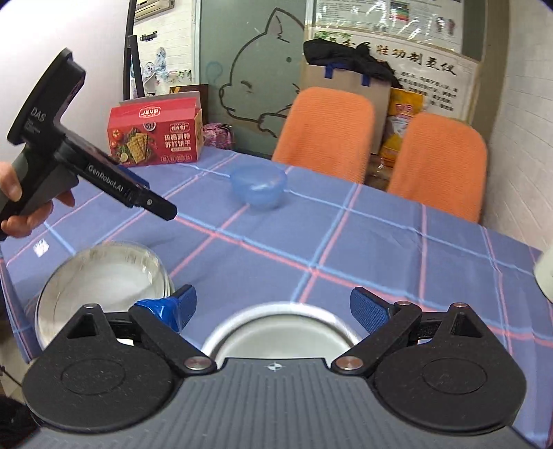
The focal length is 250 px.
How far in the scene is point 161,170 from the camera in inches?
21.66

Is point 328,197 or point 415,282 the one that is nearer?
point 415,282

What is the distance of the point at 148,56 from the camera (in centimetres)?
169.3

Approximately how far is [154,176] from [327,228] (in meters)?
0.390

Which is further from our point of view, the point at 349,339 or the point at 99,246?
the point at 99,246

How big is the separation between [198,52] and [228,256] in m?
1.821

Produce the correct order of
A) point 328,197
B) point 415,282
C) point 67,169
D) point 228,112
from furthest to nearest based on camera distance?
point 228,112, point 328,197, point 415,282, point 67,169

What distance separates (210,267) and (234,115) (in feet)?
5.220

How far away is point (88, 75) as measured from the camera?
0.513m

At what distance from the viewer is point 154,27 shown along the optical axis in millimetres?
1497

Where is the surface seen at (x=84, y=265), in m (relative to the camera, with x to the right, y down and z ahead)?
(-0.247, 0.053, 0.262)

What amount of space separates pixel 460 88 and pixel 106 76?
1513 mm

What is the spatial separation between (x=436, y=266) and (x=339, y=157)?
64.7cm

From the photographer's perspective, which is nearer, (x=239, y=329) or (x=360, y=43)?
(x=239, y=329)

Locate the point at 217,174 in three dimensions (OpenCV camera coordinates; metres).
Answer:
(-0.128, -0.109, 0.540)

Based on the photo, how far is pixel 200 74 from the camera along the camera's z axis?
1.604m

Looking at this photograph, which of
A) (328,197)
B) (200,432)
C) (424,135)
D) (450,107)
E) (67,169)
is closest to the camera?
(200,432)

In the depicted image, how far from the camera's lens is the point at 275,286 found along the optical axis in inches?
12.09

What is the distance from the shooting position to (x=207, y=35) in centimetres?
140.6

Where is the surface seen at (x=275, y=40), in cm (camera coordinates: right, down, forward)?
(-0.8, -110.6, 126.4)

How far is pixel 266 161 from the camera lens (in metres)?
0.603

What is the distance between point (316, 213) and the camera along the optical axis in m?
0.439

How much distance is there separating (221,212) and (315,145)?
63.9cm
